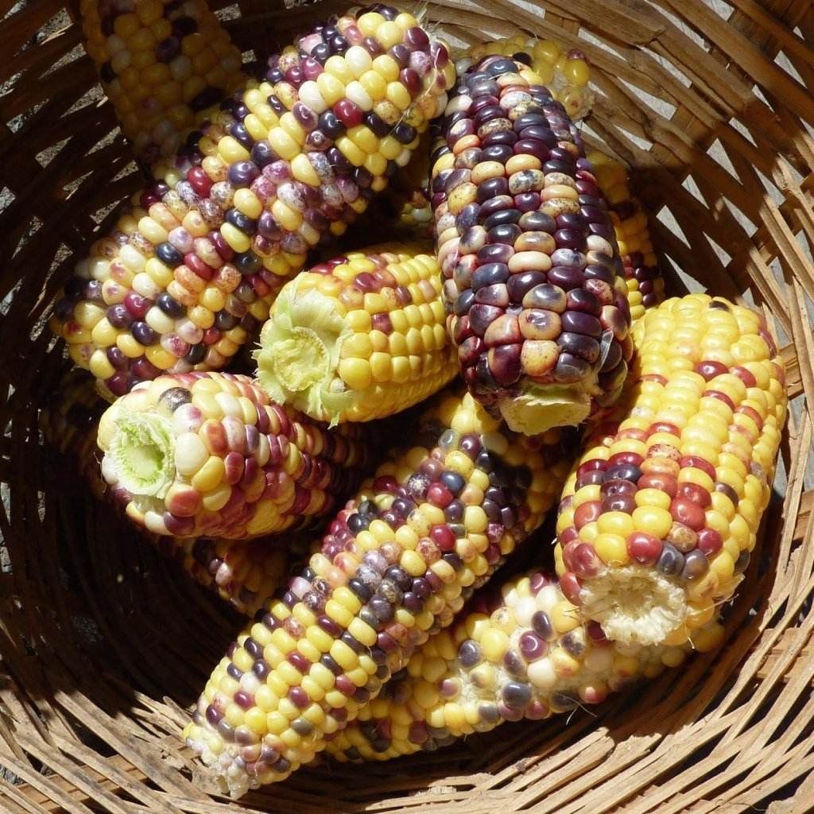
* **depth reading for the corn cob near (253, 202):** 398 millimeters
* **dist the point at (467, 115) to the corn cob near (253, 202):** 67 millimeters
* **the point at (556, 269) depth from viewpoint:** 366 millimeters
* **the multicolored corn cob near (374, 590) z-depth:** 394 millimeters
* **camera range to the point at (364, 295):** 386 millimeters
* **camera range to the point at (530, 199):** 375 millimeters
